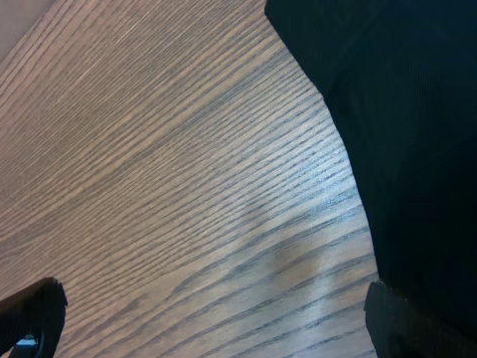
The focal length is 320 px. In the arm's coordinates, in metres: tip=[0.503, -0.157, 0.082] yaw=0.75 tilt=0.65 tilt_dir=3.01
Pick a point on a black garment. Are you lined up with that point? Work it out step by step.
Black garment: pixel (417, 65)
Going straight down, the gripper lands at: (286, 250)
Error right in the image ≈ 0.062 m
Error up in the image ≈ 0.090 m
Image right, in the arm's axes = (cos(yaw), sin(yaw)) = (cos(0.75), sin(0.75)) = (0.732, 0.682)
Image up, in the arm's axes = (-sin(yaw), cos(yaw)) = (-0.682, 0.732)
Move = error right × image right + error up × image up = 0.062 × (0.732, 0.682) + 0.090 × (-0.682, 0.732) = (-0.016, 0.108) m
Goal = tip + move = (0.503, -0.157) + (-0.016, 0.108) = (0.487, -0.049) m
Distance to move = √((-0.016)² + 0.108²) = 0.109 m
Lined up (within 0.02 m)? 0.109 ≥ 0.02, so no
